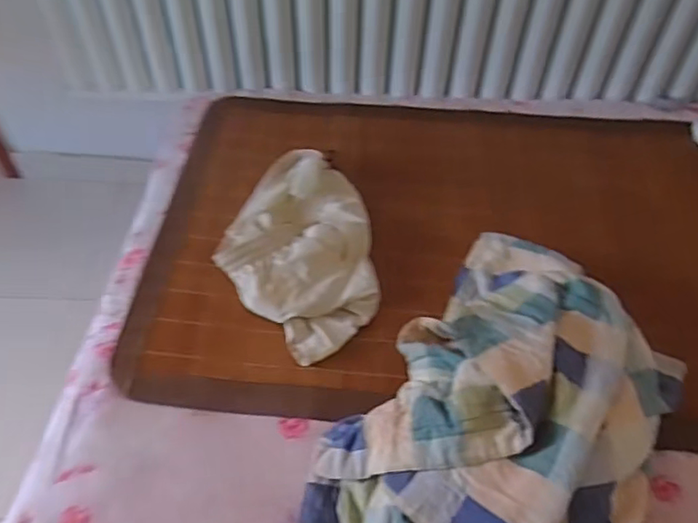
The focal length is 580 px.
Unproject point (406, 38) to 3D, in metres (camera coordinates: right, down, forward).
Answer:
(0.141, -0.554, 1.418)

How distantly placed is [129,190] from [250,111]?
606mm

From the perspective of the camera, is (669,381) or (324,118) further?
(324,118)

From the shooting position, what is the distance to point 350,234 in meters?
1.124

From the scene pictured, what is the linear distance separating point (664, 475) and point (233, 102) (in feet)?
3.750

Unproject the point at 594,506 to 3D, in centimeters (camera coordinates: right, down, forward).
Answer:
(32.6, 32.7, 80.0)

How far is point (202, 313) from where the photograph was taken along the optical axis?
3.447 ft

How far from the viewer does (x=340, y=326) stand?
1040mm

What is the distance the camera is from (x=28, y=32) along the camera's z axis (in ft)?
4.644

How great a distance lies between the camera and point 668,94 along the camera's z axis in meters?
1.518

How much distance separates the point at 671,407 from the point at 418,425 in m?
0.435

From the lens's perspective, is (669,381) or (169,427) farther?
(669,381)

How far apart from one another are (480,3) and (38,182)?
1.353 metres

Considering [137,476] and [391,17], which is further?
[391,17]

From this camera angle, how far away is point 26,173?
66.82 inches

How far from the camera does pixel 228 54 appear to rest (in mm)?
1442

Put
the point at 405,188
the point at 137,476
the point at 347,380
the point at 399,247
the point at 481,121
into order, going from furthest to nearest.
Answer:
the point at 481,121 > the point at 405,188 > the point at 399,247 > the point at 347,380 > the point at 137,476

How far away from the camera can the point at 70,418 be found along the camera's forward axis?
0.914 meters

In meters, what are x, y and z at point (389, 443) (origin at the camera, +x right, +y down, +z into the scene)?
(0.057, 0.258, 0.839)

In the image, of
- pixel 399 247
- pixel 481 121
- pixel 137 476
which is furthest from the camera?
pixel 481 121

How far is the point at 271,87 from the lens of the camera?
4.934 ft

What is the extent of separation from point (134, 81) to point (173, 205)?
1.664 feet

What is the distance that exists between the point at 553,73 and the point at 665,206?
460mm
